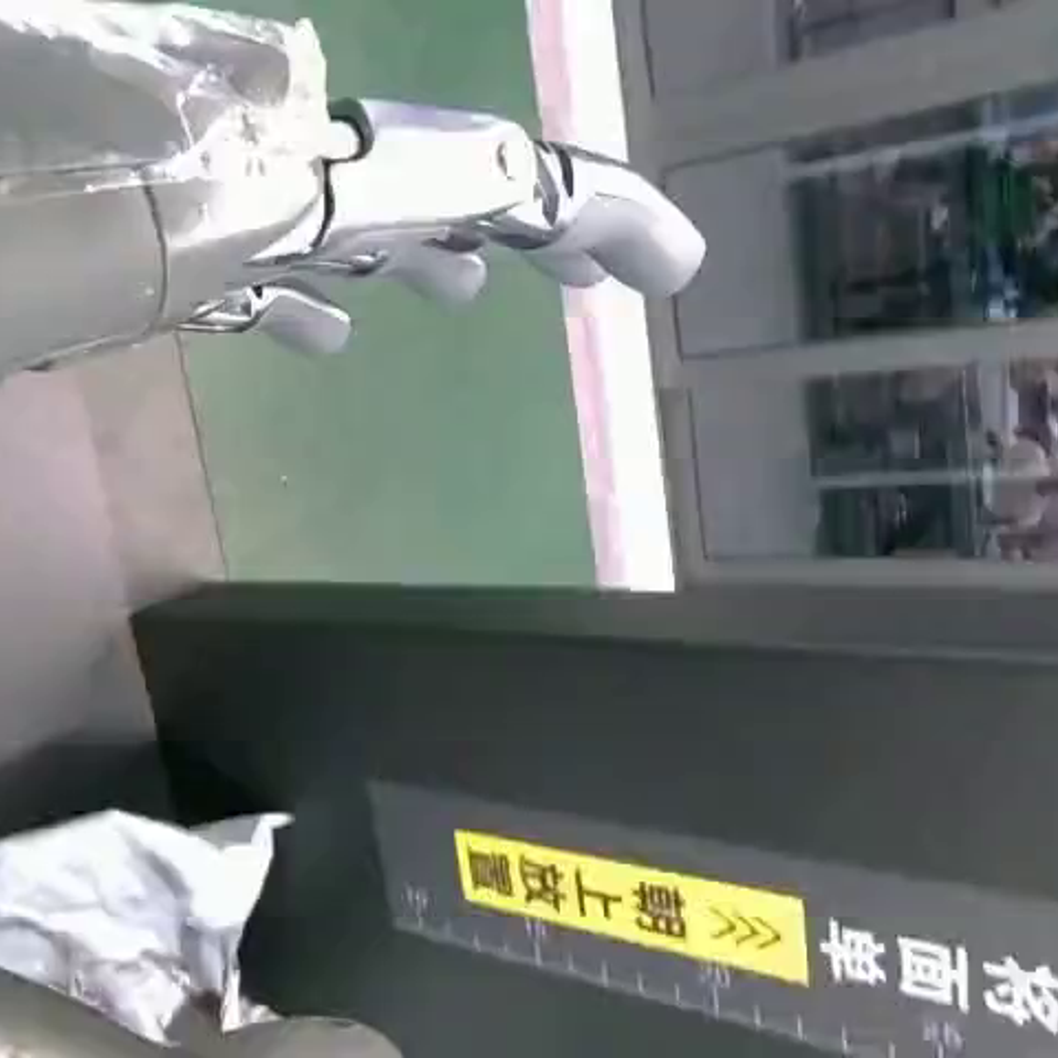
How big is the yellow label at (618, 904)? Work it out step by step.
Physical size ~ 9.1 cm
Edge pixels: (462, 873), (806, 942)
Size in the image = sqrt((806 - 462)**2 + (942 - 873)**2) = 351 px
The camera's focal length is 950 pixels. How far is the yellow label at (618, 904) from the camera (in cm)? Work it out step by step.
Depth = focal length * physical size / size in the image = 950 * 9.1 / 351 = 24.6 cm
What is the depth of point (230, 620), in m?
0.289
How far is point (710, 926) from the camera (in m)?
0.222
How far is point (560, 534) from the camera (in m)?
0.646
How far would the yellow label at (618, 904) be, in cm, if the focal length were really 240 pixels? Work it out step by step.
Depth = focal length * physical size / size in the image = 240 * 9.1 / 351 = 6.2 cm
